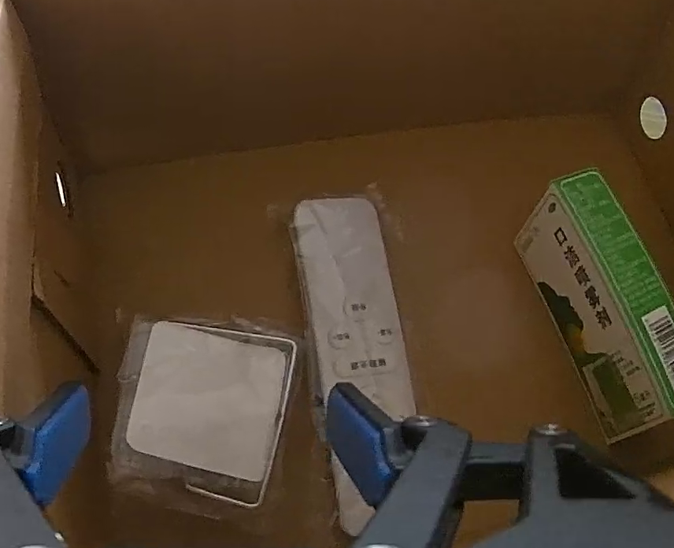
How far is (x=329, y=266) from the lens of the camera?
0.251m

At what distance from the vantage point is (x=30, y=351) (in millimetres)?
151

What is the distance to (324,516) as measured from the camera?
216 millimetres

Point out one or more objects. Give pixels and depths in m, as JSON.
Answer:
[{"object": "open cardboard box", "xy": [348, 57], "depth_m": 0.248}, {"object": "white remote", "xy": [352, 316], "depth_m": 0.243}, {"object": "green carton", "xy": [616, 301], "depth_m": 0.223}]

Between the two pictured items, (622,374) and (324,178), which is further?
(324,178)

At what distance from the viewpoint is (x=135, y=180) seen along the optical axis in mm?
273

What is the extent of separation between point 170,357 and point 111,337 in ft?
0.161

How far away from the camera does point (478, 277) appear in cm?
27.8

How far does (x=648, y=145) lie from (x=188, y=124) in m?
0.264

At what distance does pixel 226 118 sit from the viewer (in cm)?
26.3

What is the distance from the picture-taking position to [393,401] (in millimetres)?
234

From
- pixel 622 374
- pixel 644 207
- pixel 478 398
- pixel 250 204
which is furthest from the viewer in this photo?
pixel 644 207

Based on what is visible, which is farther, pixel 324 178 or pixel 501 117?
pixel 501 117

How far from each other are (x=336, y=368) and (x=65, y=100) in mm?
159

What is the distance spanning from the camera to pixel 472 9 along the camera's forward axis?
0.780ft

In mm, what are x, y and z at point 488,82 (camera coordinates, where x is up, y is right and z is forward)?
(96, 81, 284)

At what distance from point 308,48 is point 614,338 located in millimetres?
178

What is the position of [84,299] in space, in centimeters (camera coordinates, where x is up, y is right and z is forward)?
(-1.1, -10.2, 22.4)
